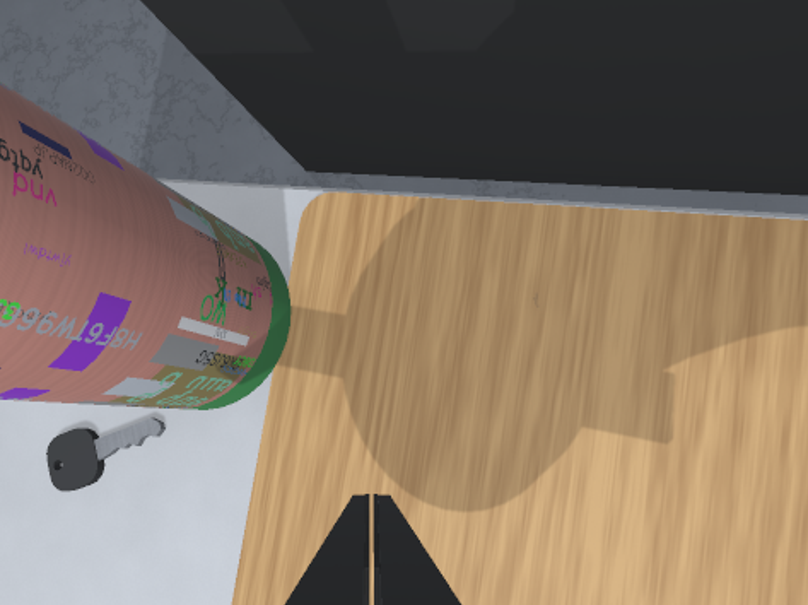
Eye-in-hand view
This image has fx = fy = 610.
does the gripper need to shift left to line up with the key at <89, 452>
Yep.
Is the bottle at <28, 248> within a radius of 0.2 m around the gripper fingertips?
Yep.
How do I reposition the tool tip sideways and up or down so it's aimed at the point at <152, 412>?
Left 0.081 m, up 0.005 m.
How far must I push the gripper forward so the fingertips line up with the point at <152, 412>?
0.063 m.
Moving forward 0.1 m along where it's aimed, does the hand stay short of the key at <89, 452>?
Nope.
